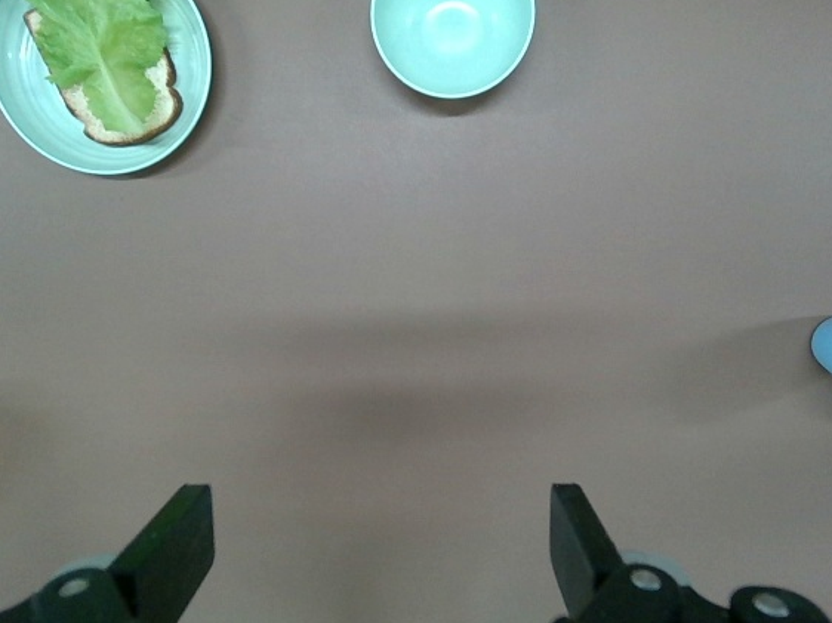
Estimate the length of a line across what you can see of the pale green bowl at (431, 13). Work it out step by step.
True span ≈ 13.5 cm
Opposite edges: (370, 13), (533, 13)
Apparent span = 533 - 370 = 163 px
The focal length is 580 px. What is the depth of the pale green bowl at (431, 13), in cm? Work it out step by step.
Depth = focal length * true span / apparent span = 580 * 13.5 / 163 = 48.0 cm
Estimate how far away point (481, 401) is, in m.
0.568
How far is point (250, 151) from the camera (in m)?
0.536
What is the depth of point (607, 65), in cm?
52.2
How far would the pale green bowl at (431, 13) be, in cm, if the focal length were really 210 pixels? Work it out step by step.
Depth = focal length * true span / apparent span = 210 * 13.5 / 163 = 17.4 cm
